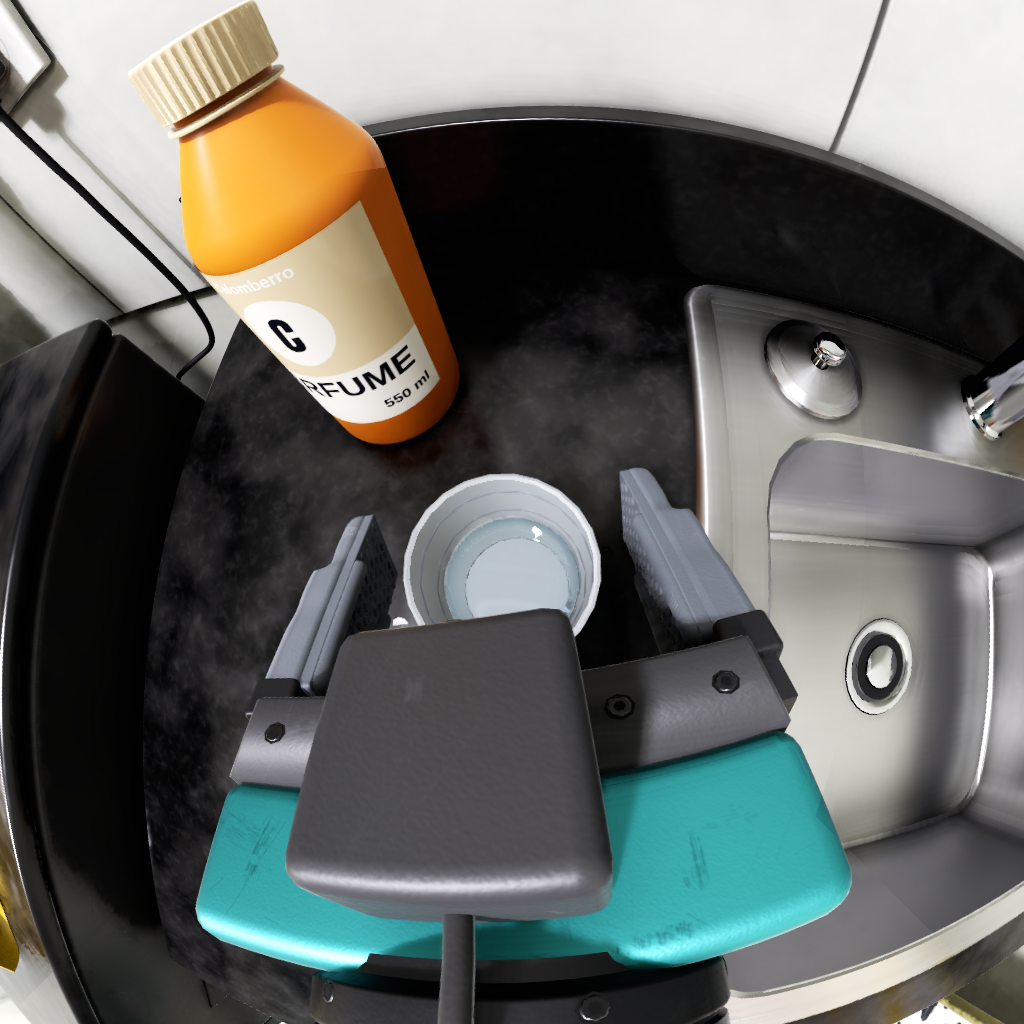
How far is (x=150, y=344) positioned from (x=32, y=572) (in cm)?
37.8

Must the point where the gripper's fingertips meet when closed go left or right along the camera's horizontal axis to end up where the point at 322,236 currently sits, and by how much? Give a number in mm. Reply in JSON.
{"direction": "left", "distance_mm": 49}

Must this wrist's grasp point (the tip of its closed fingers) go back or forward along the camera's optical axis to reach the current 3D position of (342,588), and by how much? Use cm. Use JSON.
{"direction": "back", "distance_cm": 3.9}

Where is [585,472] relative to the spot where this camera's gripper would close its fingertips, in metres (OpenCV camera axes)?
(0.039, -0.024, 0.053)

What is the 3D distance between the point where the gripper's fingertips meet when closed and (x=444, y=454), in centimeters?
7.8

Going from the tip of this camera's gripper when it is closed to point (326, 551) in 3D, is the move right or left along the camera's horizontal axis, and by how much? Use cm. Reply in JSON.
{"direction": "left", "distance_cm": 9.0}

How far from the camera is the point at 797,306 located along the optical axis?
22.4 centimetres

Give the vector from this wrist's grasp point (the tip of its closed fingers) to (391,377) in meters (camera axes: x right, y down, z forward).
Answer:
(-0.045, -0.059, 0.014)

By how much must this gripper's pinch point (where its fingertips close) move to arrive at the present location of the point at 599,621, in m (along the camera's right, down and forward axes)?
(0.042, 0.043, 0.034)

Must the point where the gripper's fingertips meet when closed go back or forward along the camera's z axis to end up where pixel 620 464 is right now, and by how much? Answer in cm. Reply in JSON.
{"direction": "forward", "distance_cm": 5.3}

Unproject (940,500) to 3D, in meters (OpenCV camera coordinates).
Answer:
(0.333, -0.009, 0.236)

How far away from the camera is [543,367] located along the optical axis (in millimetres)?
230

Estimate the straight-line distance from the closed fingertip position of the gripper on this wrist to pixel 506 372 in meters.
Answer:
0.11

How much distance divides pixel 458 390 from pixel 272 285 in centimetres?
13.0

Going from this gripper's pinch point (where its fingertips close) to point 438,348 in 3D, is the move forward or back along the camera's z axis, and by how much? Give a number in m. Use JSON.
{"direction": "forward", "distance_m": 0.030}

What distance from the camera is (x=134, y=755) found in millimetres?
197

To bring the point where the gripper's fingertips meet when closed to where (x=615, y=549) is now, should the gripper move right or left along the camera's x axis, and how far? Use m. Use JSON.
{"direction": "right", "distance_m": 0.051}

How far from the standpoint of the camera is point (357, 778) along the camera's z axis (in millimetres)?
38

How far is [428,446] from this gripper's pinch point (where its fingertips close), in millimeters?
85

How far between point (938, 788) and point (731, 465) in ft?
1.50
